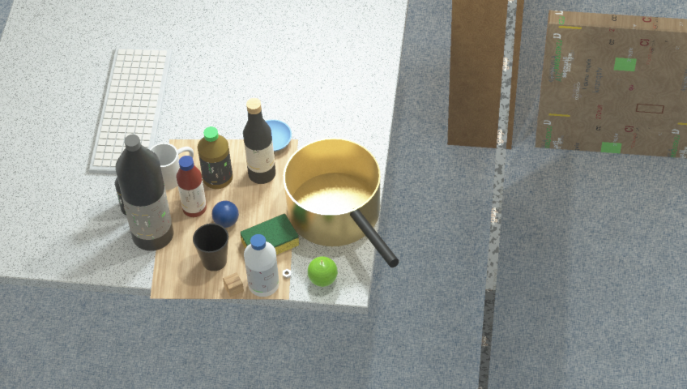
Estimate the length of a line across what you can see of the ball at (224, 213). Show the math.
Real span ≈ 5.5 cm
Endpoints: (213, 208), (237, 219)
Apparent span = sqrt((237 - 213)^2 + (219 - 208)^2) = 26 px
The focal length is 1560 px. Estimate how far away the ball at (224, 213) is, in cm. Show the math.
Distance from the camera = focal length * real span / apparent span = 1560 * 5.5 / 26 = 330.0 cm
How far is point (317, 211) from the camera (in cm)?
327.7
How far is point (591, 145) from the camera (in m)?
4.347
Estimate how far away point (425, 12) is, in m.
4.716
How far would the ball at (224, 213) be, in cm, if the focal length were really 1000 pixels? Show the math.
Distance from the camera = focal length * real span / apparent span = 1000 * 5.5 / 26 = 211.5 cm
